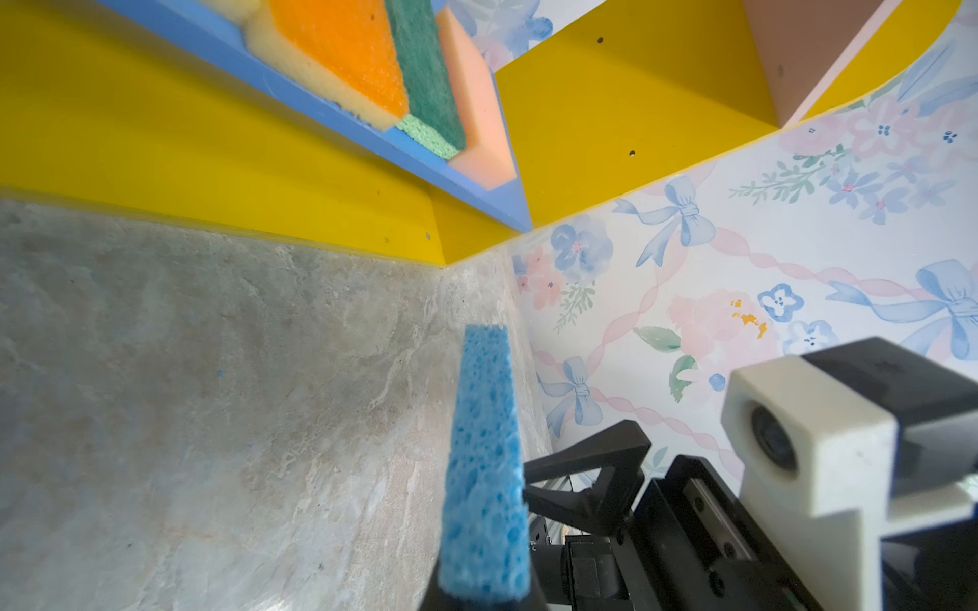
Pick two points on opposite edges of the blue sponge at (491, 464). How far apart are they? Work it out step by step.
Real size ≈ 1.5 cm
Edges: (449, 464), (522, 464)
Size in the image = 522 − 449 = 73 px
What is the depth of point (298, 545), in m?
0.23
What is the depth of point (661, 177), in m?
0.37
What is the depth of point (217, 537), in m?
0.20
